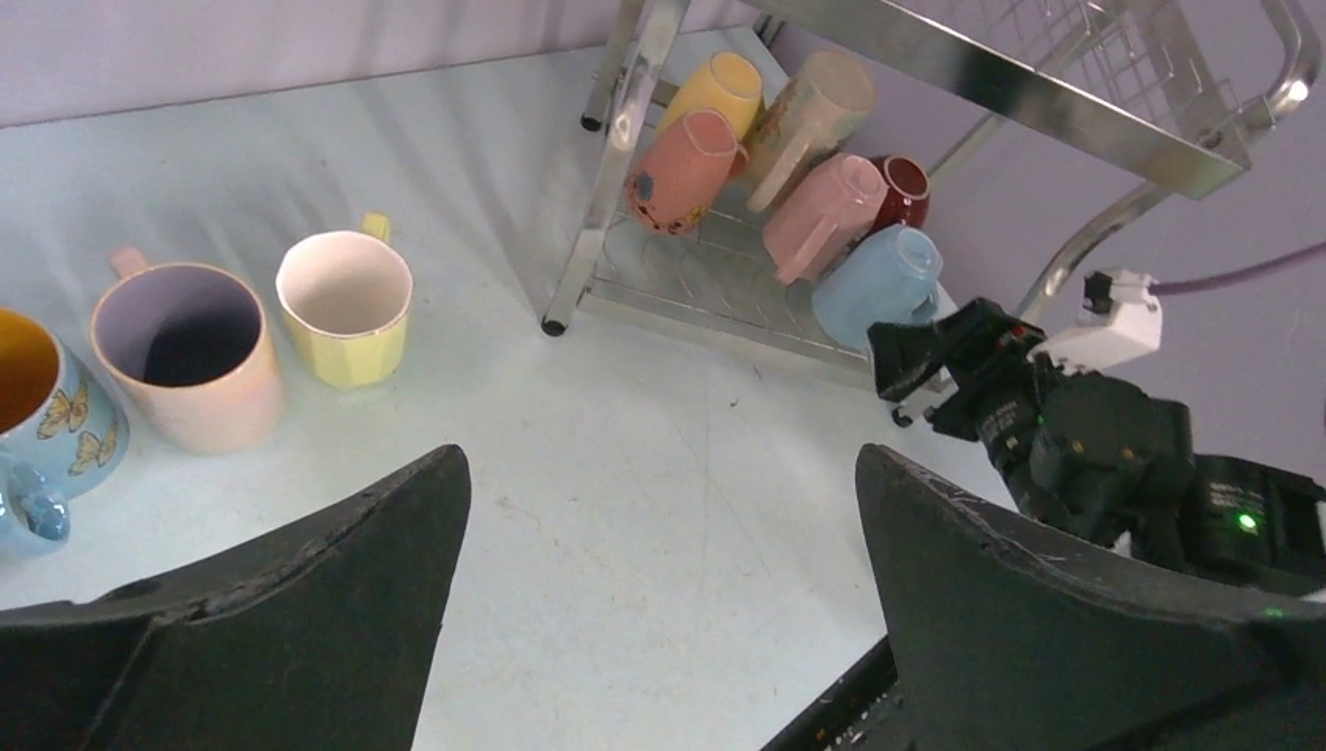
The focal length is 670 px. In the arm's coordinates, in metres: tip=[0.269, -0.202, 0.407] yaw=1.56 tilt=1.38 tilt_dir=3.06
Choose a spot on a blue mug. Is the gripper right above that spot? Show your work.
Blue mug: pixel (61, 418)
Going straight down, the gripper lands at: (469, 645)
Error right in the picture: about -0.241 m
Error up in the picture: about 0.097 m
Picture right, in the arm's axes = (cos(yaw), sin(yaw)) = (cos(1.56), sin(1.56)) = (0.011, 1.000)
Picture up, in the arm's axes = (-sin(yaw), cos(yaw)) = (-1.000, 0.011)
Move = error right * picture right + error up * picture up = -0.241 * (0.011, 1.000) + 0.097 * (-1.000, 0.011) = (-0.100, -0.240) m
Target = tip + move = (0.269, -0.202) + (-0.100, -0.240) = (0.169, -0.442) m
Distance to move = sqrt((-0.100)^2 + (-0.240)^2) = 0.260 m
Lined up (within 0.02 m)? 0.260 >= 0.02, so no
